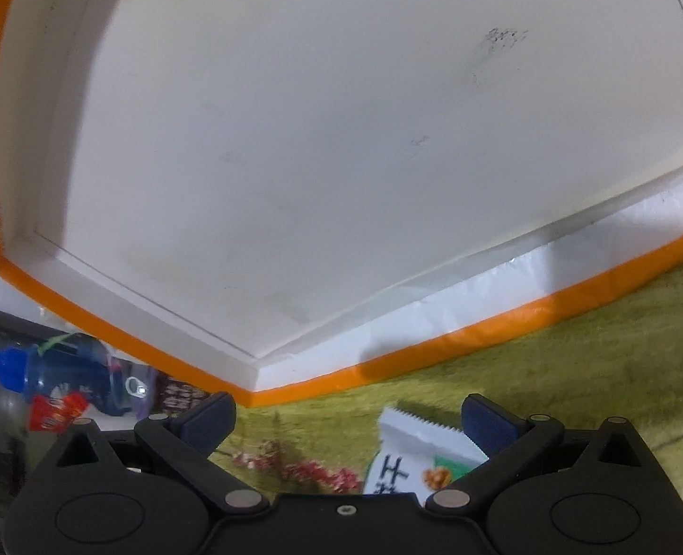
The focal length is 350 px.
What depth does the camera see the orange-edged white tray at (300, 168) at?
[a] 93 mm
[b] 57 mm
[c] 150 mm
c
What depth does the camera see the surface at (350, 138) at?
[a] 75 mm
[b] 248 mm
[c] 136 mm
c
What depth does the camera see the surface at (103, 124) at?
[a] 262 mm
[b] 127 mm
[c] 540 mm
b
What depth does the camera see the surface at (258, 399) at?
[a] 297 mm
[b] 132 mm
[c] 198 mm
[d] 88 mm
a
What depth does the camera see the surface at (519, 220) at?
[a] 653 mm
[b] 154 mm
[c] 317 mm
b
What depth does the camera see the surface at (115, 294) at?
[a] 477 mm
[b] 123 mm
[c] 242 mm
c
